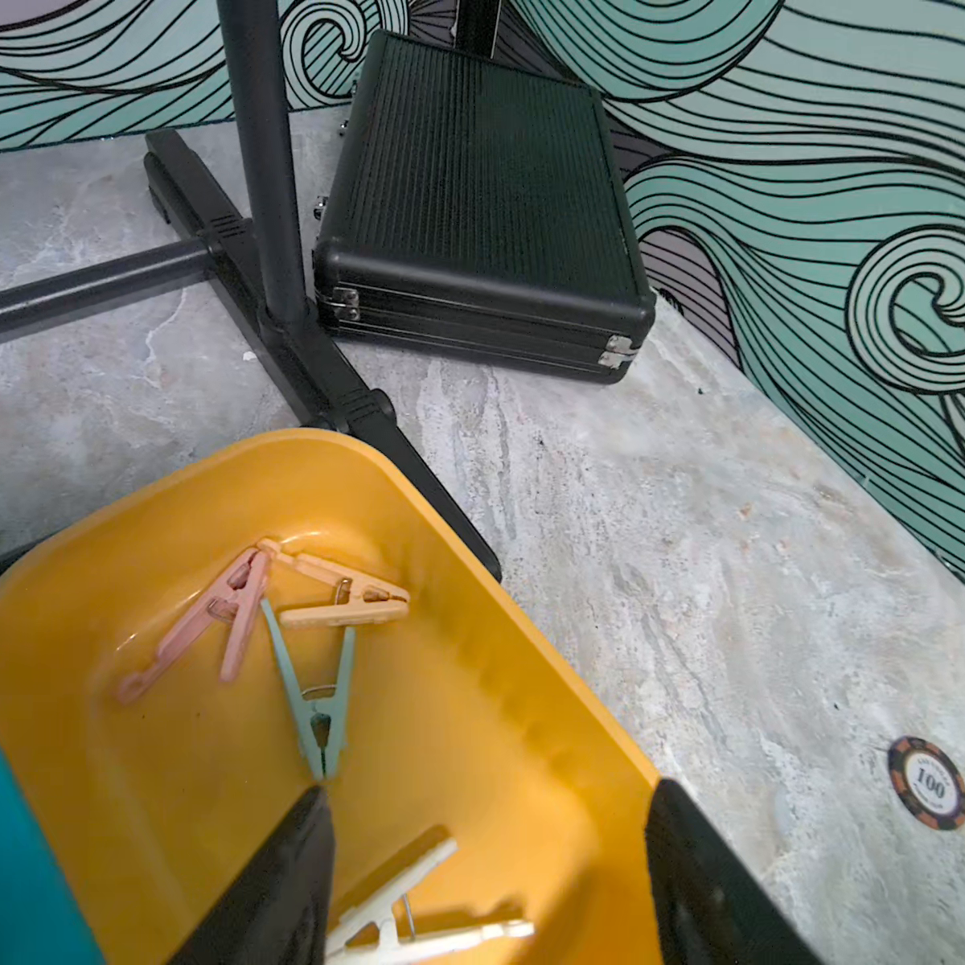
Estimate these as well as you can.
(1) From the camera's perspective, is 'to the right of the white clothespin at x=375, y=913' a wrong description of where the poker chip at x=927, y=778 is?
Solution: no
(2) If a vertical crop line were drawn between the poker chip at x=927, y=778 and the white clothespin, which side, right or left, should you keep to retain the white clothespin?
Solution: left
